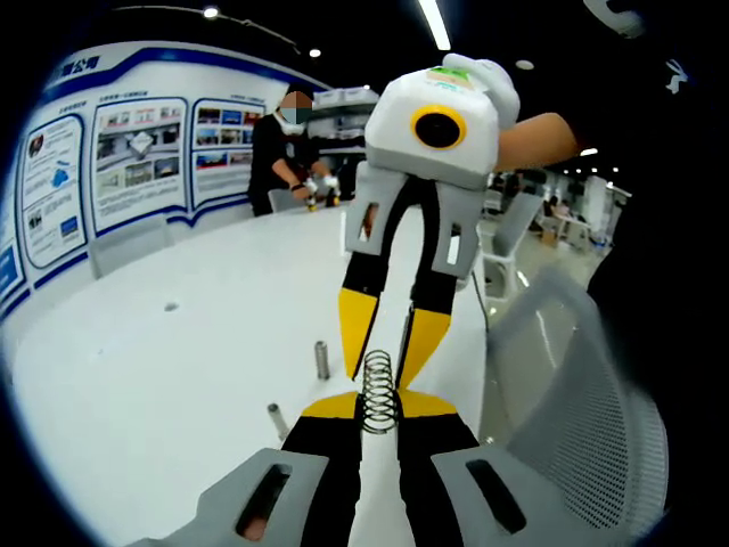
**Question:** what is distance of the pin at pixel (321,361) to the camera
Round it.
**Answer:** The range from the camera to the pin at pixel (321,361) is 27 cm.

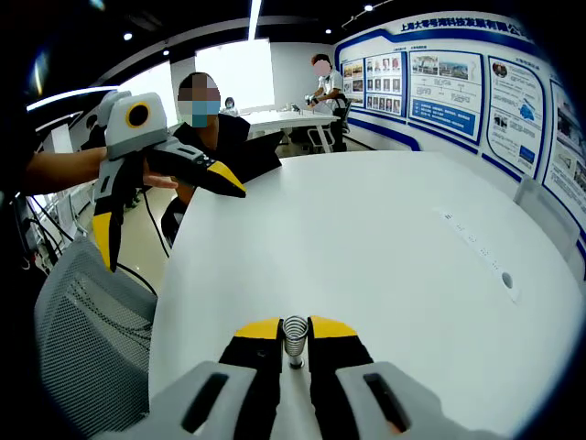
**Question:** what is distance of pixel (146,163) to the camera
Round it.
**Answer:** The range from the camera to pixel (146,163) is 17 cm.

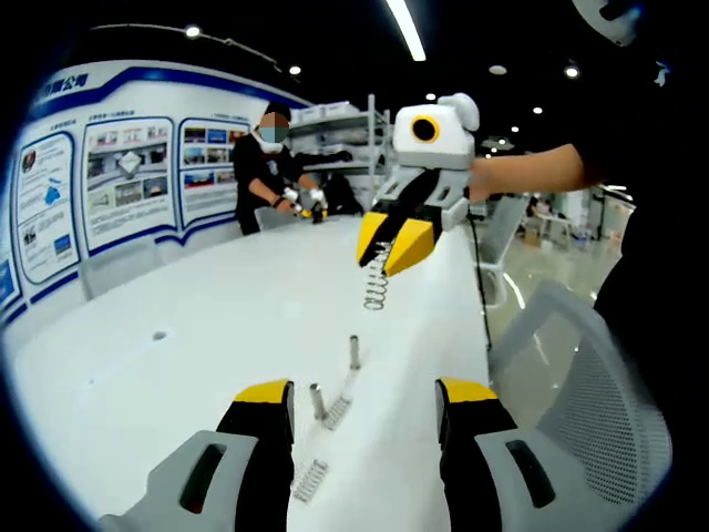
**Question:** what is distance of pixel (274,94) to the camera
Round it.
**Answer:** The range from the camera to pixel (274,94) is 232 cm.

